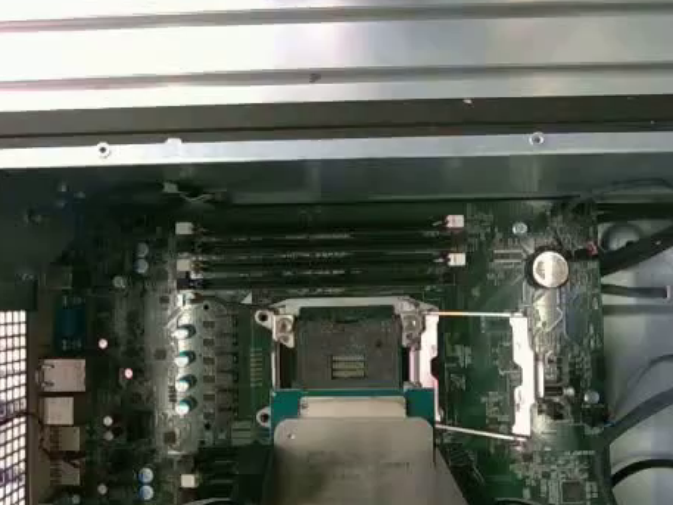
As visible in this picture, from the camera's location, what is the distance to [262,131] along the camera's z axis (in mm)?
185

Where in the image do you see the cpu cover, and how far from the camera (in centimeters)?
(488,377), 32.8 centimeters

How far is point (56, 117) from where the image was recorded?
7.27 inches

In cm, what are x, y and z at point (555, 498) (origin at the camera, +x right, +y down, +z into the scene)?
(12.0, 13.5, 32.4)

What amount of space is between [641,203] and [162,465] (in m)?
0.314

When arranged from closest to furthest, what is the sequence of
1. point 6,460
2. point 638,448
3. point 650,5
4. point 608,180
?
point 6,460 < point 608,180 < point 638,448 < point 650,5

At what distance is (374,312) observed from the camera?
327mm

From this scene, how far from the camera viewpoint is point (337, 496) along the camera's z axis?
157mm

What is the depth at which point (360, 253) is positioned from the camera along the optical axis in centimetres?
33.0

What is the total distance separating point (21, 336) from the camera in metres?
0.287

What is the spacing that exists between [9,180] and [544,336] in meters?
0.276

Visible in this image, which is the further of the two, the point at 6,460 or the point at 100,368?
the point at 100,368

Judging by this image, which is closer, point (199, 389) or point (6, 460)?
point (6, 460)

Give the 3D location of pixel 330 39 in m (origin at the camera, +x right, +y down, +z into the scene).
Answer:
(-0.004, -0.134, 0.364)

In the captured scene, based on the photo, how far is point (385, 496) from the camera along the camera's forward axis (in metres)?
0.158

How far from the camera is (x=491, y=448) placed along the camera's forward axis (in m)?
0.325

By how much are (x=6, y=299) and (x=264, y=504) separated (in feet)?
0.682

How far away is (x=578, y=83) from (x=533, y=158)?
197 mm
